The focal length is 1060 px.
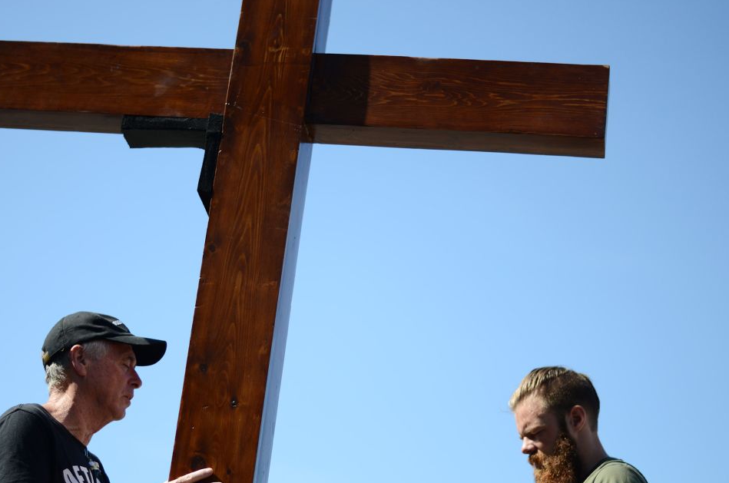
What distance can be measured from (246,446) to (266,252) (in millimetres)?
557

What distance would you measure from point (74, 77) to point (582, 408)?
1952 mm

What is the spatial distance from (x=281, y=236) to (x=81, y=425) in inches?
36.3

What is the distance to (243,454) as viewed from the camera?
280 centimetres

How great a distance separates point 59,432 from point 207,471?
0.60 m

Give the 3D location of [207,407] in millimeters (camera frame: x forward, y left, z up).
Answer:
(2855, 429, -451)

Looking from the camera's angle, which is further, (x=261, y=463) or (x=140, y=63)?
(x=140, y=63)

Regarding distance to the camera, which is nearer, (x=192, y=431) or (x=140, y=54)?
(x=192, y=431)

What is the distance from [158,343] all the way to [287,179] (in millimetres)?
732

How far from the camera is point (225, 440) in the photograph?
281cm

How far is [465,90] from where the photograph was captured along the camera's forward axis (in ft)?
11.0

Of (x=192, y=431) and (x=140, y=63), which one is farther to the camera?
(x=140, y=63)

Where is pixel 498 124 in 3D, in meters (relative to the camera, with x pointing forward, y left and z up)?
(3.28, -0.41, 0.36)

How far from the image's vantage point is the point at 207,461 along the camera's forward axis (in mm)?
2805

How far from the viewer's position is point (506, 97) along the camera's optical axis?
3305 mm

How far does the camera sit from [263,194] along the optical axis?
3.08 metres

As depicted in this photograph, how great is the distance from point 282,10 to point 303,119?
0.40 metres

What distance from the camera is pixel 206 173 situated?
10.5 feet

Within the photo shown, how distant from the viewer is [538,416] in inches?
127

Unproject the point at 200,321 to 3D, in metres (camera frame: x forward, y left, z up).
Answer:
(2.96, 0.46, -0.22)

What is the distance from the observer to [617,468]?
3000 mm
